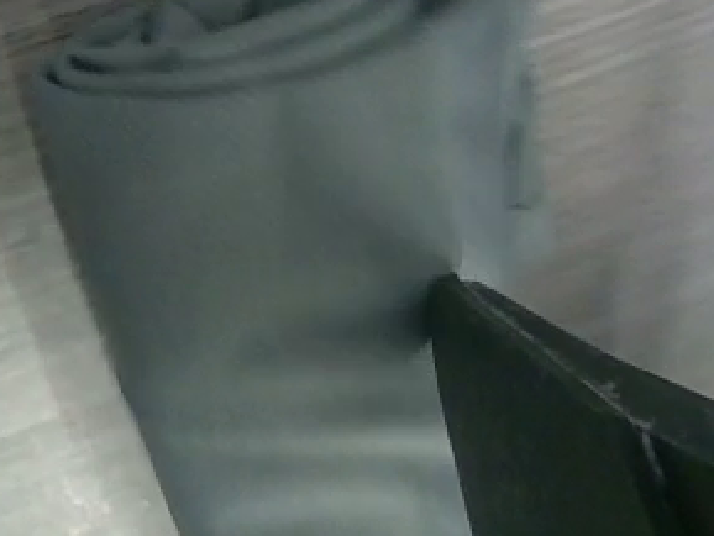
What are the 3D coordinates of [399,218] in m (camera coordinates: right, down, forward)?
(0.006, -0.008, 0.153)

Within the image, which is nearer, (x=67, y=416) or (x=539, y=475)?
(x=539, y=475)

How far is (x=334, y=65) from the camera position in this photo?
14.1cm

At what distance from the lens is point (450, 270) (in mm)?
163

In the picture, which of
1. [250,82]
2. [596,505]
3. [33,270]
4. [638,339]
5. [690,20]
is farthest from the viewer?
[638,339]

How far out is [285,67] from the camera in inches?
5.50

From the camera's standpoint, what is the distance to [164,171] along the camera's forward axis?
140 mm

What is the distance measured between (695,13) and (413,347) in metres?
0.103

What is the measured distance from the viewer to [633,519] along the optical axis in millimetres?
91

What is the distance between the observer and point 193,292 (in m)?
0.149

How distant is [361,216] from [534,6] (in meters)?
0.066

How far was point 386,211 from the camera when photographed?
0.497ft

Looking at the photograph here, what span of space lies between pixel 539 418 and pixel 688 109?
138mm

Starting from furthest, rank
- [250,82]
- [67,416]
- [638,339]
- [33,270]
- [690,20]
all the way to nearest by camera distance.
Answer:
[638,339]
[690,20]
[67,416]
[33,270]
[250,82]

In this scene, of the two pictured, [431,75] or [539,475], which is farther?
[431,75]

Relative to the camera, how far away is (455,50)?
152 mm

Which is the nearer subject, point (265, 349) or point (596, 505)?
point (596, 505)

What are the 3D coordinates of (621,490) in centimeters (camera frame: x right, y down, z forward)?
(2.3, 1.9, 9.3)

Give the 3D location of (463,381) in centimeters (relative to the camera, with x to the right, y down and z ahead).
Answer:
(1.4, 1.5, 14.0)

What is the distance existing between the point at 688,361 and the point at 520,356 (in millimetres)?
184

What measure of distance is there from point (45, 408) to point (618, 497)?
0.401 ft

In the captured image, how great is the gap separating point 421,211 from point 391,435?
0.040 meters

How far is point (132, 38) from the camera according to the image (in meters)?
0.142
